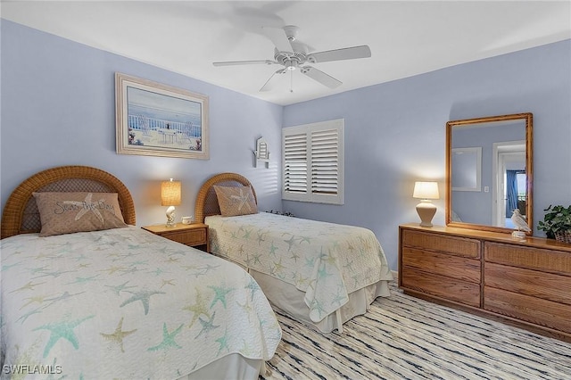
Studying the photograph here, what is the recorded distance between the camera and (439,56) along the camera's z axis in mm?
3057

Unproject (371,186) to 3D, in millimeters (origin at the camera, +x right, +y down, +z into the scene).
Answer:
(1232, -45, 4043)

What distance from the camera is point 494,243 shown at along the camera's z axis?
2652mm

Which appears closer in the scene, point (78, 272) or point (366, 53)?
point (78, 272)

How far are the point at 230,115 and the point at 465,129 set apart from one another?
312cm

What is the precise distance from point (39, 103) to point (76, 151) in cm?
52

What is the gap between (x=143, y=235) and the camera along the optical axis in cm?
256

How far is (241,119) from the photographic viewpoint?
4.47 m

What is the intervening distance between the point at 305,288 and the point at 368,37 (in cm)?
238

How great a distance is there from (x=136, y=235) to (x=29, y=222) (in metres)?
1.06

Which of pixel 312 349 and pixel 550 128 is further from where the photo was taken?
pixel 550 128

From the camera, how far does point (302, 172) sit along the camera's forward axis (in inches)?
191

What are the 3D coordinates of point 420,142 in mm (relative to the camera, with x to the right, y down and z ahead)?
(1704, -602, 3561)

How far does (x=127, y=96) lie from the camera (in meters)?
3.24

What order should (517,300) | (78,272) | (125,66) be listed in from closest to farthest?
(78,272)
(517,300)
(125,66)

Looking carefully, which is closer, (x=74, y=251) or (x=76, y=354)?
(x=76, y=354)

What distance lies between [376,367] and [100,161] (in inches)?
129

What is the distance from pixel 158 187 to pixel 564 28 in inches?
173

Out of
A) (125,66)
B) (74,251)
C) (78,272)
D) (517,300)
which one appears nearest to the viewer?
(78,272)

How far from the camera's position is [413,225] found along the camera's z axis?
3.35 m

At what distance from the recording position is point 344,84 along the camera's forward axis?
3.97 meters

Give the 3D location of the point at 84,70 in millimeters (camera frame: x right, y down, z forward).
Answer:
(-2099, -1243, 2947)

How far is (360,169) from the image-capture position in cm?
414
